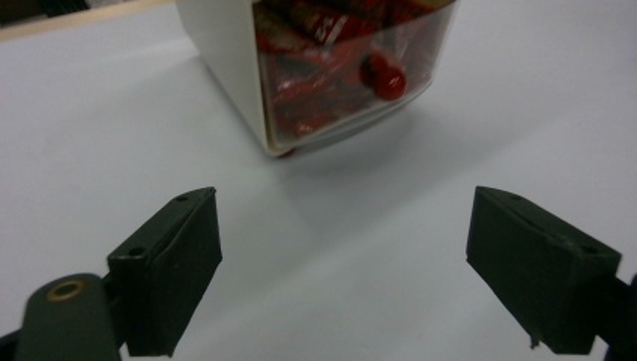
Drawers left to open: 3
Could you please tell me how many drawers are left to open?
There are 3 drawers left to open.

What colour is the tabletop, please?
White

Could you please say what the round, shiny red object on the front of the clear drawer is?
A drawer knob

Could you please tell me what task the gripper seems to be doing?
Approaching a small drawer unit

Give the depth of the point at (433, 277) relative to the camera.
16.0 cm

